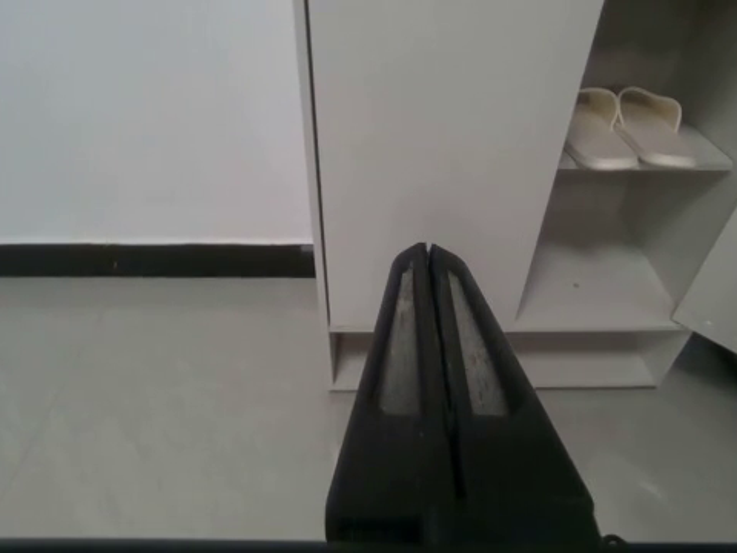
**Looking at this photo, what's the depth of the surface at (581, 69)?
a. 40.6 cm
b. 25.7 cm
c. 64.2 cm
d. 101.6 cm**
a

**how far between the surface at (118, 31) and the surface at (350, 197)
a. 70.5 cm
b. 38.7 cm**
b

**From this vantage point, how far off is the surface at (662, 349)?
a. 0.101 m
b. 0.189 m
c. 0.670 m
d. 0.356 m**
c

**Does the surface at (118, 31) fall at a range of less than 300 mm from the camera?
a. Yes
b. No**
b

